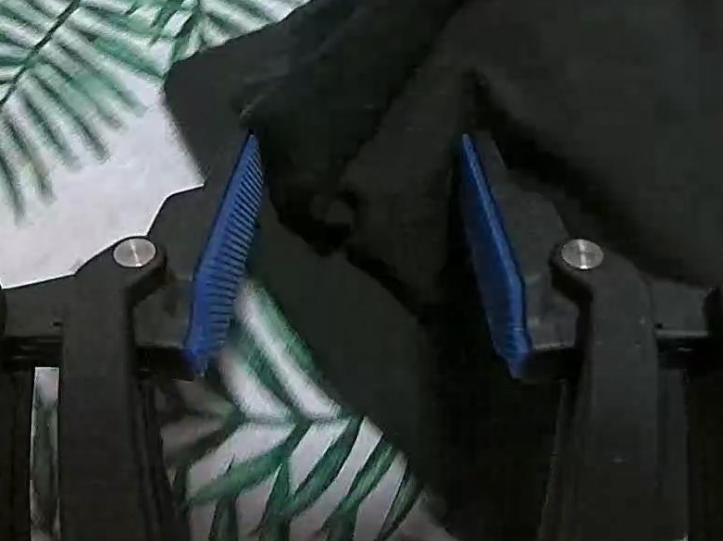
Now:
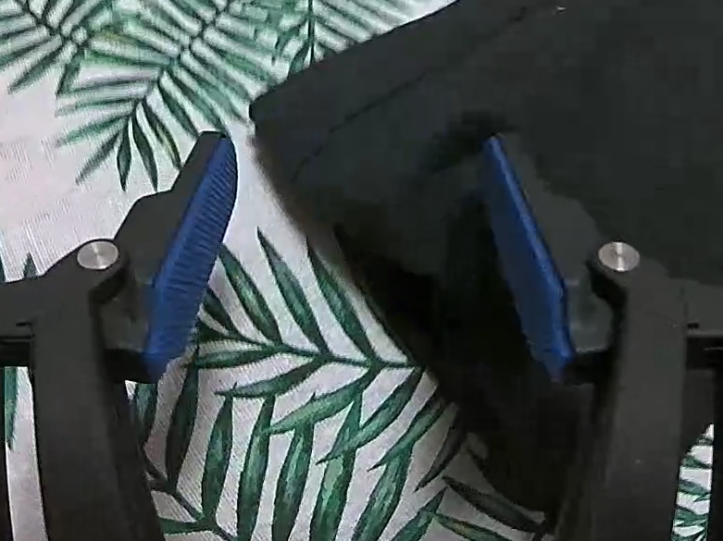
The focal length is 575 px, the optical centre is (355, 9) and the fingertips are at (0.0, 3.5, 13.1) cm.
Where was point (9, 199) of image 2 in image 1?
out of view
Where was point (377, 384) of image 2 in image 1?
[305, 445]
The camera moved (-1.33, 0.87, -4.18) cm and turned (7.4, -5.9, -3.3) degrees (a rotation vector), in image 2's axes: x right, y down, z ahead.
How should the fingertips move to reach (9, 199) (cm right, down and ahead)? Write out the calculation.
In image 1: out of view, so can't triangulate
Depth ≈ 14.5 cm
Right of the camera ≈ -10.5 cm
Down from the camera ≈ 5.8 cm
From the fingertips = (right, down, depth) − fingertips = (-10.5, 5.8, 14.5) − (0.0, 3.5, 13.1) = (-10.5, 2.3, 1.4) cm
Would closing now pinch that exact spot? no
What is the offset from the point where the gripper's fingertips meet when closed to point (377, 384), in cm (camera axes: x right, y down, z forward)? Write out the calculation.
In image 1: (305, 445)
Lens distortion: too large to triangulate
Depth ≈ 13.1 cm
Right of the camera ≈ 0.6 cm
Down from the camera ≈ 10.1 cm
From the fingertips = (right, down, depth) − fingertips = (0.6, 10.1, 13.1) − (0.0, 3.5, 13.1) = (0.6, 6.6, 0.0) cm
Would closing now pinch that exact spot? no
